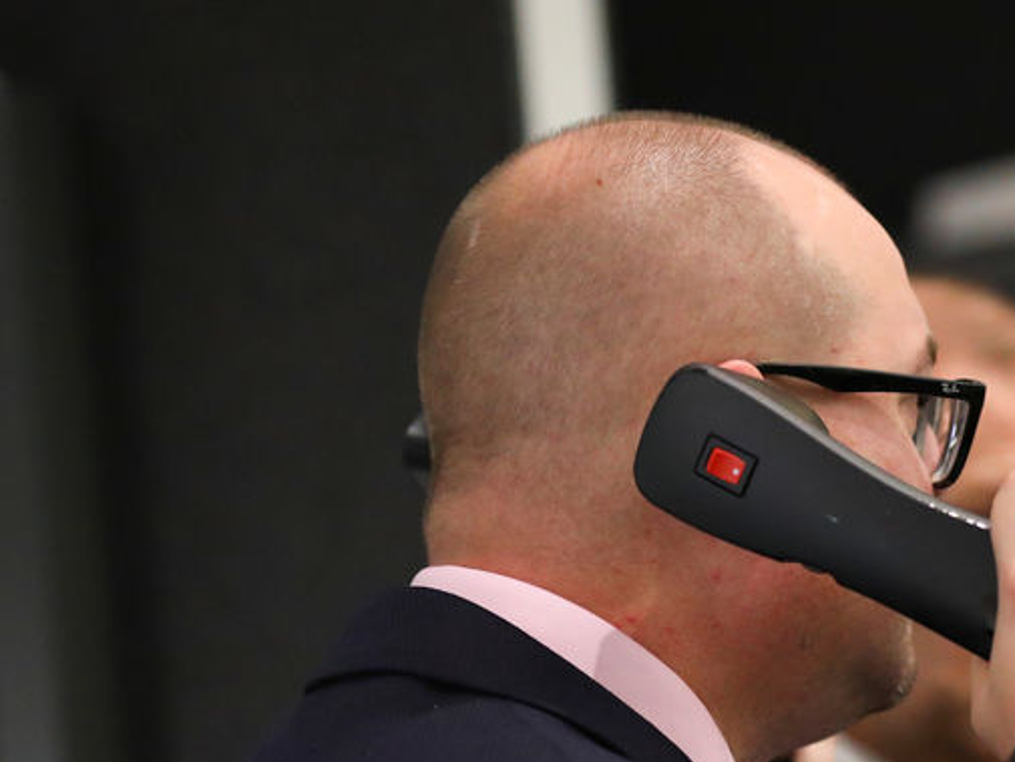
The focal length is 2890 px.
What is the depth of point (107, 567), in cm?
148.6
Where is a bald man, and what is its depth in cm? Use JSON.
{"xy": [674, 678], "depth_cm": 113.7}
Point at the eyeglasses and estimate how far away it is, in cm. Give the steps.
Position in the image: (931, 409)
Edges: (762, 364), (971, 435)
Apparent size = sqrt((971 - 762)^2 + (435 - 364)^2) = 221 px
Real size: about 9.4 cm
Distance from the camera = focal length * real size / apparent size = 2890 * 9.4 / 221 = 122.9 cm
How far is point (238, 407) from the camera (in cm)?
147.8
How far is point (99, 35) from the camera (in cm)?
148.0
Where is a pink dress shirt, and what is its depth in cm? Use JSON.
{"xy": [698, 722], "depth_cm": 114.4}
